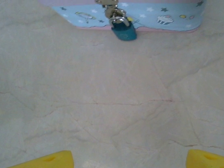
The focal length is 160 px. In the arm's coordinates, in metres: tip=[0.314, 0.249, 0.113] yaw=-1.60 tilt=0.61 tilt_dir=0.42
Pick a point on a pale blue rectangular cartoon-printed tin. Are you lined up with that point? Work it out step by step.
Pale blue rectangular cartoon-printed tin: at (165, 18)
Going straight down, the gripper lands at: (153, 134)
Error right in the picture ≈ 0.020 m
Error up in the picture ≈ 0.121 m
Picture right, in the arm's axes = (cos(yaw), sin(yaw)) = (cos(-1.60), sin(-1.60)) = (-0.029, -1.000)
Picture up, in the arm's axes = (-sin(yaw), cos(yaw)) = (1.000, -0.029)
Move = error right × picture right + error up × picture up = 0.020 × (-0.029, -1.000) + 0.121 × (1.000, -0.029) = (0.120, -0.024) m
Goal = tip + move = (0.314, 0.249) + (0.120, -0.024) = (0.434, 0.225) m
Distance to move = √(0.120² + (-0.024)²) = 0.122 m
Lined up (within 0.02 m)? 0.122 ≥ 0.02, so no
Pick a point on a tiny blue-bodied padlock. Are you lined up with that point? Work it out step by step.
Tiny blue-bodied padlock: at (125, 32)
Going straight down, the gripper lands at: (153, 134)
Error right in the picture ≈ -0.025 m
Error up in the picture ≈ 0.118 m
Picture right, in the arm's axes = (cos(yaw), sin(yaw)) = (cos(-1.60), sin(-1.60)) = (-0.029, -1.000)
Picture up, in the arm's axes = (-sin(yaw), cos(yaw)) = (1.000, -0.029)
Move = error right × picture right + error up × picture up = -0.025 × (-0.029, -1.000) + 0.118 × (1.000, -0.029) = (0.119, 0.022) m
Goal = tip + move = (0.314, 0.249) + (0.119, 0.022) = (0.433, 0.271) m
Distance to move = √(0.119² + 0.022²) = 0.121 m
Lined up (within 0.02 m)? 0.121 ≥ 0.02, so no
